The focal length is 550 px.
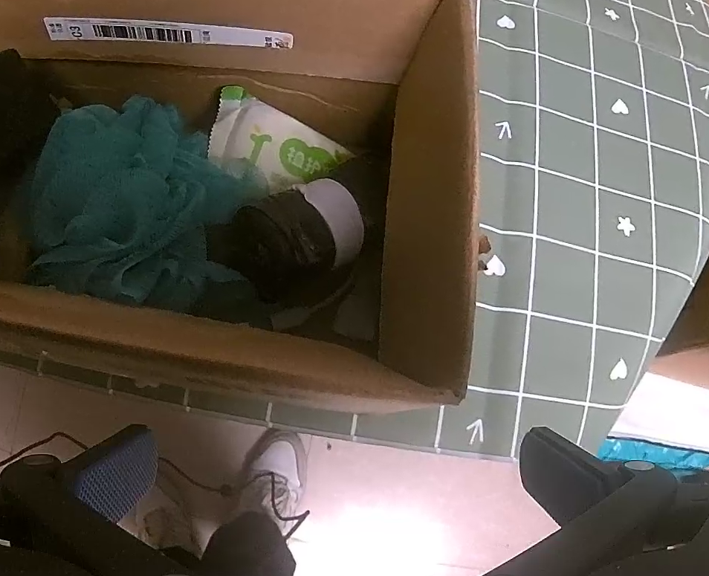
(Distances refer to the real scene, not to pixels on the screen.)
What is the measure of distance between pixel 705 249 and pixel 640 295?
0.085 m

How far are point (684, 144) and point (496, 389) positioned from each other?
0.257 m

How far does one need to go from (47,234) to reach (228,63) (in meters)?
0.121

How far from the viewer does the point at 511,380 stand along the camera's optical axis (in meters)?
0.328

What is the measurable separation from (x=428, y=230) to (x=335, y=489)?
91.8 centimetres

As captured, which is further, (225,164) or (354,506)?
(354,506)

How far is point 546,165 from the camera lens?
362 millimetres

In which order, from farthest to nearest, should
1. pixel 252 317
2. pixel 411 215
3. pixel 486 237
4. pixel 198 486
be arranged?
pixel 198 486, pixel 486 237, pixel 252 317, pixel 411 215

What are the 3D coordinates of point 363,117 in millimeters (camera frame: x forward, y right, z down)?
(296, 5, -93)

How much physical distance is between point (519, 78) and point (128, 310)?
0.316m

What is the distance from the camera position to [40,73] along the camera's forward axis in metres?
0.265

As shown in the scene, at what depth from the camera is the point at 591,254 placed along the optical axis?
35.1 centimetres

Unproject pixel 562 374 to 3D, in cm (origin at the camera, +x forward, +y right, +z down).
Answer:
(33.2, 13.1, 5.4)

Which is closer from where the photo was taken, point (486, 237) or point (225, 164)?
point (225, 164)

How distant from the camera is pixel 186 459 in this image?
995 mm

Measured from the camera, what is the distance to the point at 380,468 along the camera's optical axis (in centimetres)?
103.6

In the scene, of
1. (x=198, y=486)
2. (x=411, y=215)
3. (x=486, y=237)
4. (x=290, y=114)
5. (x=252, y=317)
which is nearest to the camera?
(x=411, y=215)

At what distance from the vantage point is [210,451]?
1004 mm

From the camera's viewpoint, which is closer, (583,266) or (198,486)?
(583,266)

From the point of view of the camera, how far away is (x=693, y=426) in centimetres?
63.2

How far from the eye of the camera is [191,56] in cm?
25.3

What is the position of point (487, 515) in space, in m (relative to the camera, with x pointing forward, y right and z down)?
(1.038, 0.271, 0.456)

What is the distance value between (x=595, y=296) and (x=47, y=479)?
34.0 cm
